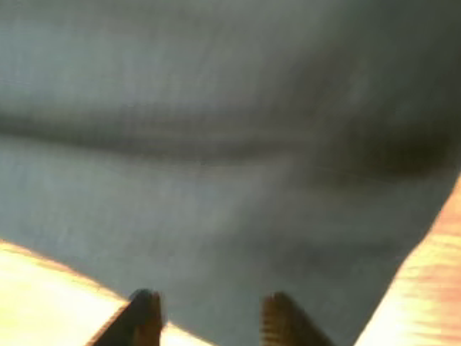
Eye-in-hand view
I need the approach-axis distance from the fingertips to the garment at column 161, row 77.
Answer:
8.7 centimeters in the pointing direction.
Tell me the sideways offset of the garment at column 161, row 77 relative to the end effector.
Answer:
Close to 1.7 centimeters to the left.
tell me up or down in the wrist image to point at the garment at column 161, row 77
Answer:
Go up to aim at the garment at column 161, row 77.
